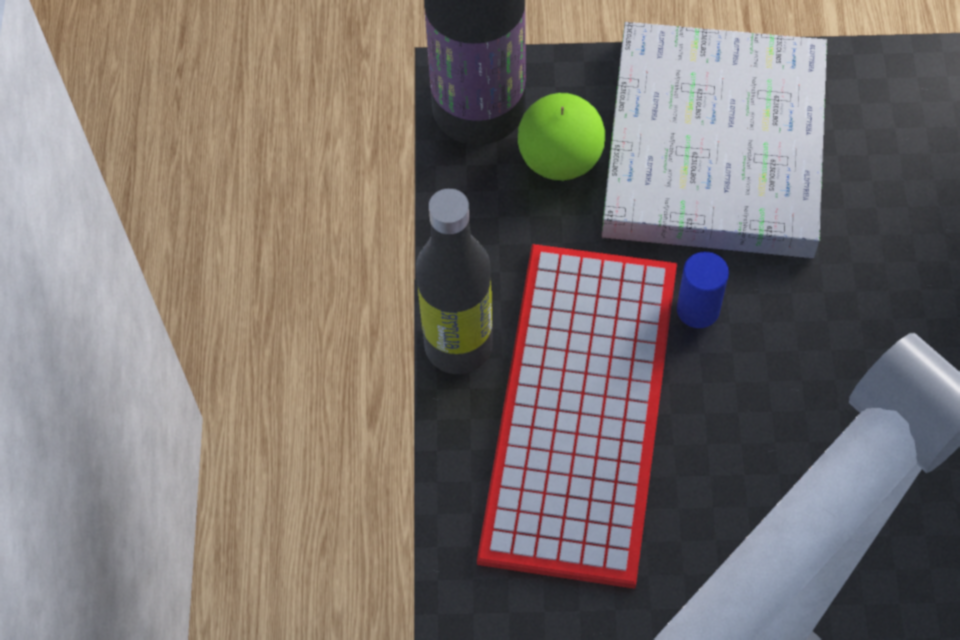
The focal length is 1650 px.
Operator: For the box at (717, 140) and the bottle at (454, 288), whose distance to the camera is larger?
Robot: The box
Operator: I want to know how far the cylinder at (702, 289) is from the camera. [m]
Robot: 1.39 m
Operator: Along the viewing direction, how far away is the keyboard at (579, 417)? [m]
Robot: 1.40 m
Operator: Checking: how far is the spot at pixel (158, 45) from my camera right now? [m]
Robot: 2.70 m
